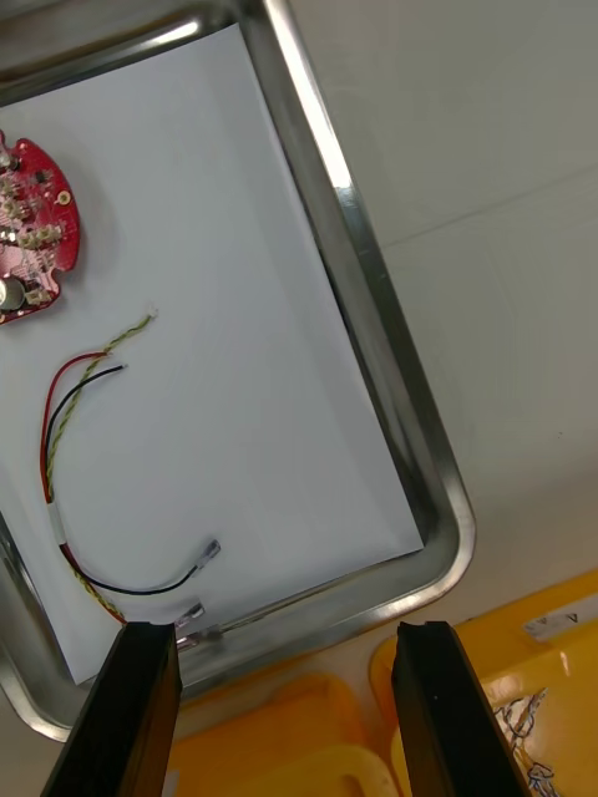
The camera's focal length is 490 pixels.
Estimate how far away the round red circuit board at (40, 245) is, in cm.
23.3
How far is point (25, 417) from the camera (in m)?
0.260
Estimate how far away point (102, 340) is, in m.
0.260
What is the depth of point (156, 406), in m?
0.265
